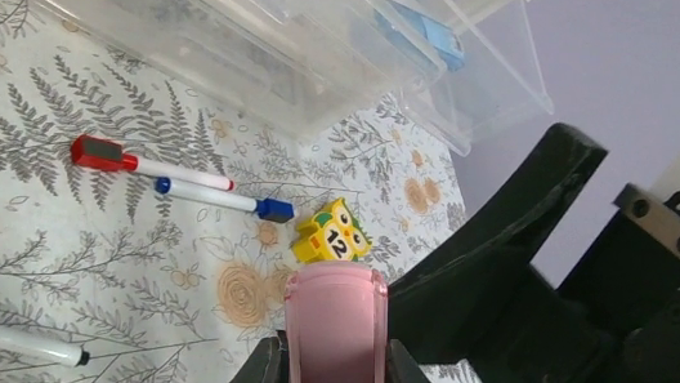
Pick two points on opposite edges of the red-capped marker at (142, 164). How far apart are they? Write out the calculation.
Real size ~ 10.3 cm
Endpoints: (70, 147), (233, 187)
Size in pixels = sqrt((233 - 70)**2 + (187 - 147)**2) = 168 px
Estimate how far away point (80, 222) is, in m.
0.289
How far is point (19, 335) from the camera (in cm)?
24.1
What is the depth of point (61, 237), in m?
0.278
